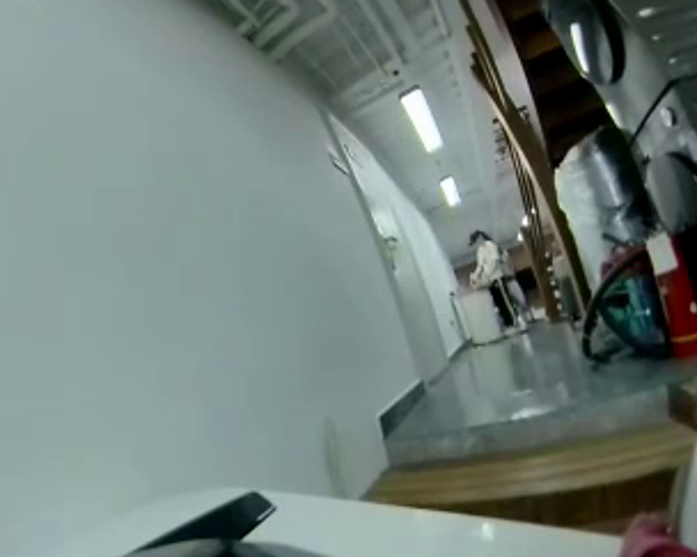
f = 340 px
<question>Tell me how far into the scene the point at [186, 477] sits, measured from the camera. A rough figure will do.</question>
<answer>46 centimeters</answer>
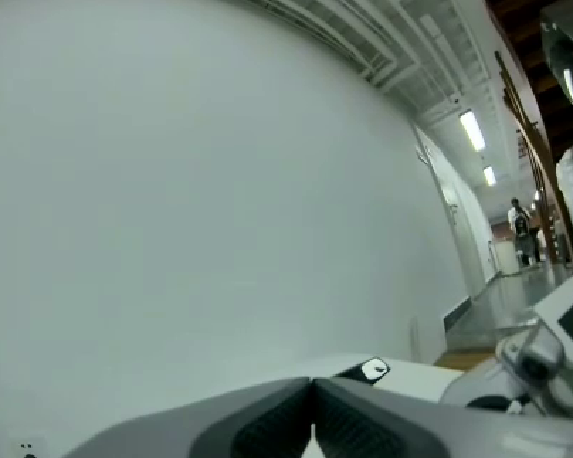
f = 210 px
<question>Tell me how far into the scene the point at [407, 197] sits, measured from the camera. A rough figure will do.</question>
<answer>127 centimeters</answer>
